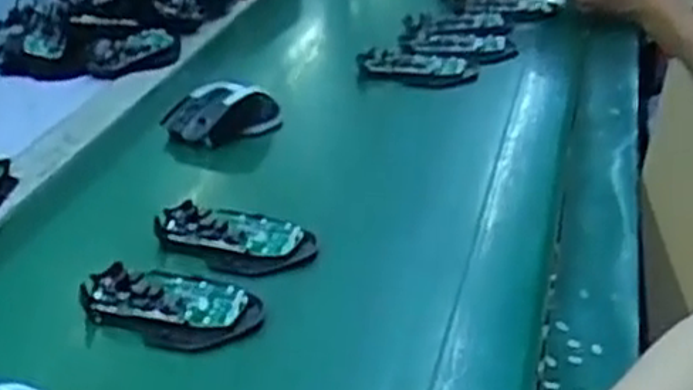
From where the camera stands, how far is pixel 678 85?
702 millimetres

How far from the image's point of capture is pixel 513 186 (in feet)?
2.420

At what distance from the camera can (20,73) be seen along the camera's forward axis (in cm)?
104.0

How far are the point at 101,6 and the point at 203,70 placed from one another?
0.563 ft

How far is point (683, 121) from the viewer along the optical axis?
2.391 ft

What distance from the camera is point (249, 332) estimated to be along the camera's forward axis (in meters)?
0.569

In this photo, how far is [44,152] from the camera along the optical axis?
82.2cm

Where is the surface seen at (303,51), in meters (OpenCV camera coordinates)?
(-0.052, -0.167, 1.138)

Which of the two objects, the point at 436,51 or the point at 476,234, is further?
the point at 436,51

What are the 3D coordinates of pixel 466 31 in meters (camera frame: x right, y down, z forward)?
(0.123, -0.170, 1.042)

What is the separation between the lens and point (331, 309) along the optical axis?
0.594m

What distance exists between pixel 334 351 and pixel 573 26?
658mm

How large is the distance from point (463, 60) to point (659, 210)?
0.263 m

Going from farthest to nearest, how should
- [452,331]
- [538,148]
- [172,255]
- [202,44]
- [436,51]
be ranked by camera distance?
[202,44] → [436,51] → [538,148] → [172,255] → [452,331]

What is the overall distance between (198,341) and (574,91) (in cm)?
48.3

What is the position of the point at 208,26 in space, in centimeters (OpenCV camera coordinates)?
(-16.5, -20.0, 114.0)

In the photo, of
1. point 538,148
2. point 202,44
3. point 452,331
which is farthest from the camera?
point 202,44

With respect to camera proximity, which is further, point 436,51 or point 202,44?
point 202,44

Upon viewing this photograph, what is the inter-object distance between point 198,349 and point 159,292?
56mm

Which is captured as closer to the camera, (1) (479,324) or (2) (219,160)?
(1) (479,324)

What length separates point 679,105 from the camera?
71.5cm

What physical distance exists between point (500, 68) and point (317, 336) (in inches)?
17.94

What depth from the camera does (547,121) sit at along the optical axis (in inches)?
32.84
